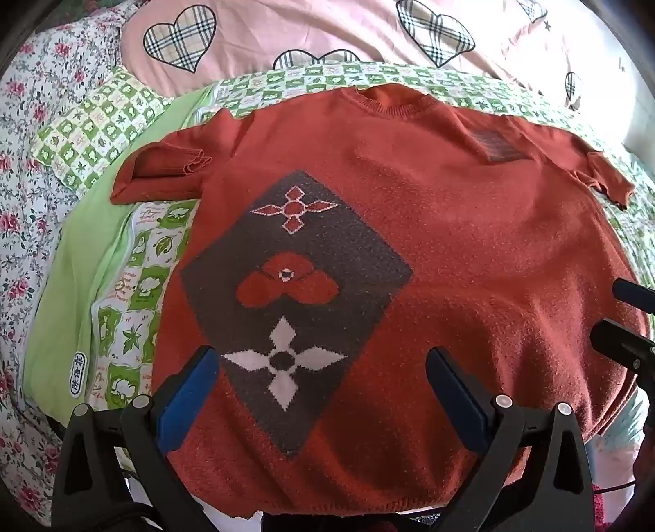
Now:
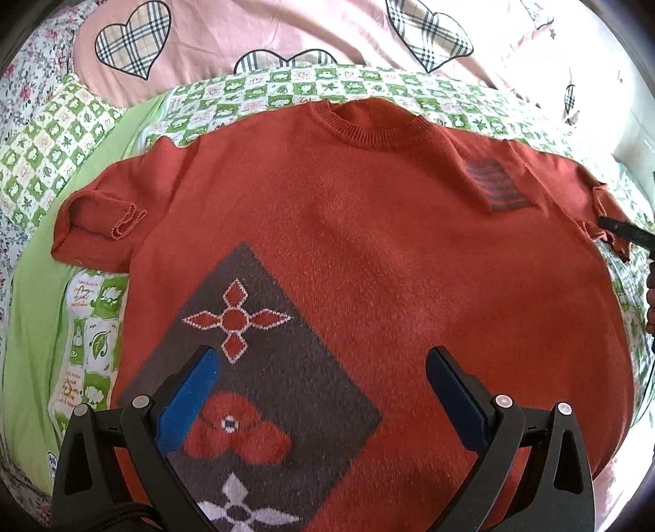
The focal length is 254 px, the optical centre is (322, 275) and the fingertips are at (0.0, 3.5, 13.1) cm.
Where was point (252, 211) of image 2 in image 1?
[303, 152]
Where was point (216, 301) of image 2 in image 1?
[279, 199]
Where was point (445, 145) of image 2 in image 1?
[452, 117]
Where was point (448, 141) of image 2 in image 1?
[454, 116]
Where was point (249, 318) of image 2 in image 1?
[306, 206]
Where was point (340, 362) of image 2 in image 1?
[377, 232]
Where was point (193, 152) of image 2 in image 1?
[250, 121]
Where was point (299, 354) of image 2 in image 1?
[345, 225]
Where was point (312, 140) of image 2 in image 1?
[346, 112]
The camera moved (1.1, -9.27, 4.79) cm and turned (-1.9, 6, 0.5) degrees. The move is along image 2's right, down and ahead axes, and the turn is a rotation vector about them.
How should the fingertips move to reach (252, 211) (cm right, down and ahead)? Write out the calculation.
In image 1: (303, 152)
Lens distortion: too large to triangulate
Depth ≈ 20.6 cm
Right of the camera ≈ -6.0 cm
Down from the camera ≈ -5.5 cm
From the fingertips = (right, down, depth) − fingertips = (-6.0, -5.5, 20.6) − (0.0, 3.5, 13.1) = (-6.0, -9.0, 7.5) cm
Would closing now pinch that exact spot? no
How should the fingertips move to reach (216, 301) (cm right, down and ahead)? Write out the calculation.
In image 1: (279, 199)
Lens distortion: small
Without the rotation = (279, 199) rotated by (1.9, -6, -0.5) degrees = (250, 188)
Shift in y = 188 − 301 = -113 px
Pixels from centre = 188 − 275 = -87 px
Depth = (focal length × move down − pixels from centre × move ahead) ÷ shift = (254 × (-9.27) − (-87) × 4.79) ÷ (-113) = (-2354.58 − (-416.73)) ÷ (-113) = -1937.85 ÷ (-113) = 17.1 cm
Right of the camera ≈ -7.6 cm
Down from the camera ≈ 1.9 cm
From the fingertips = (right, down, depth) − fingertips = (-7.6, 1.9, 17.1) − (0.0, 3.5, 13.1) = (-7.6, -1.6, 4.0) cm
Would closing now pinch that exact spot? no
